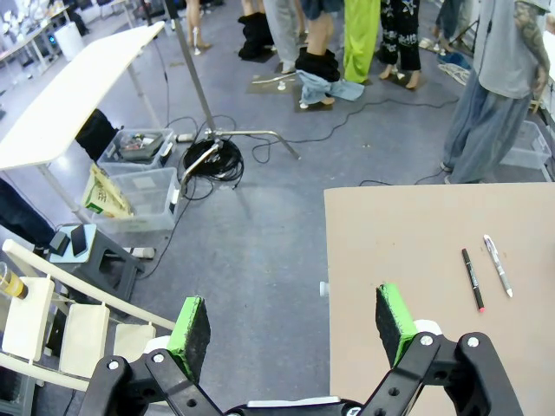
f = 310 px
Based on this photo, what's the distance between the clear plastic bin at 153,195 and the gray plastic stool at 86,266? 0.799 meters.
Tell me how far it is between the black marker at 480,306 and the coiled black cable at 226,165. 1.751 meters.
